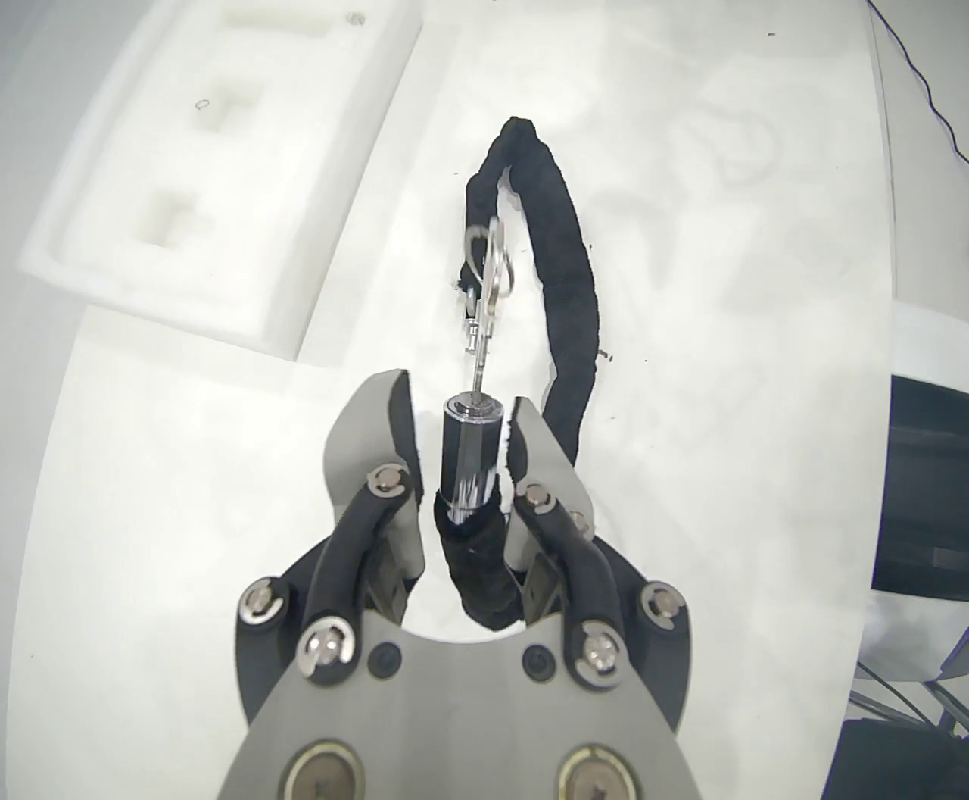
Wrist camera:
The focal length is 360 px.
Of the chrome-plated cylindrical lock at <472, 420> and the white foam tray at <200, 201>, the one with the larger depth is the white foam tray.
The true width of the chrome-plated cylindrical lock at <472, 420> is 1.5 cm.
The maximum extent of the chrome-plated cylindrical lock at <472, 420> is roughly 3.4 cm.
